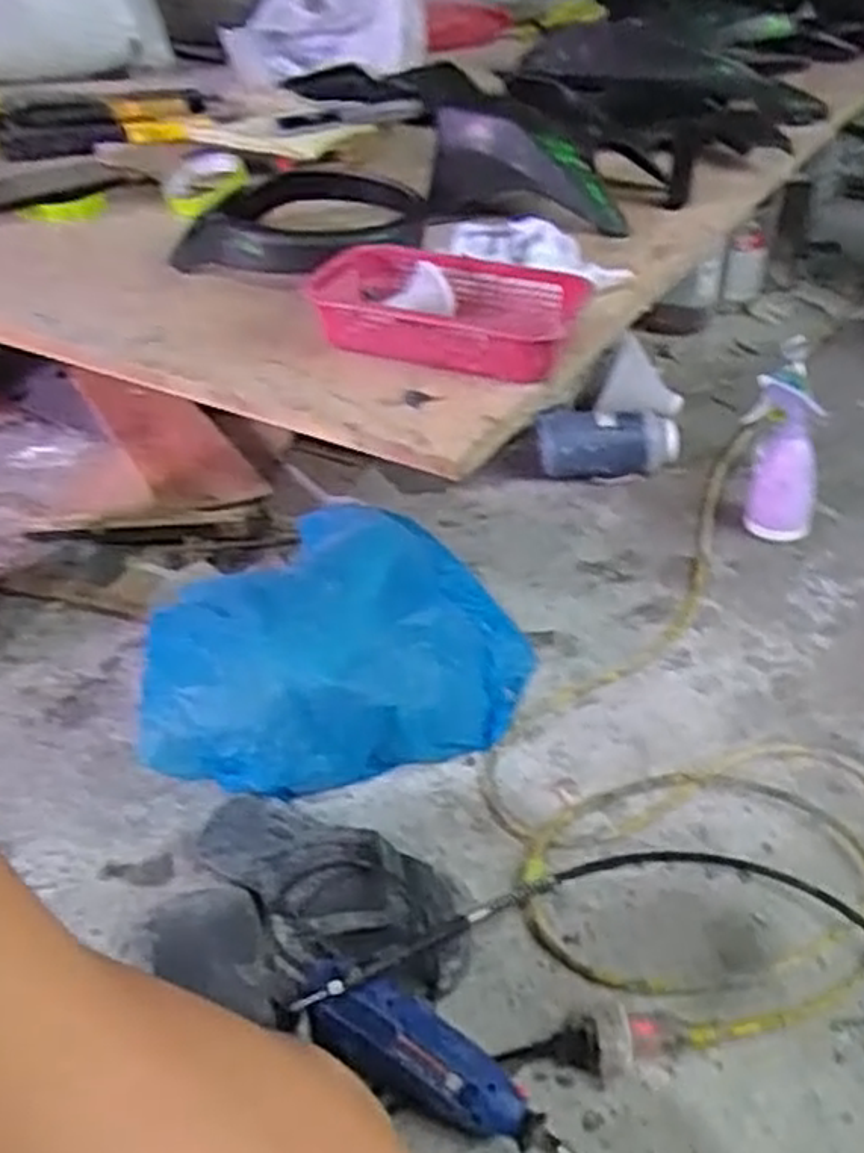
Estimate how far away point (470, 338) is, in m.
0.850
